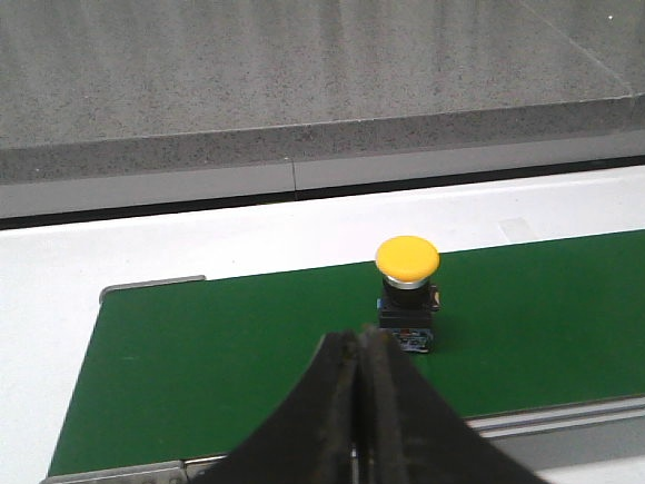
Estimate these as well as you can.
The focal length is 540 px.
Q: How wide is the yellow button @ (406, 258) where the fingers would close on it?
[A] 3.7 cm
[B] 1.9 cm
A: A
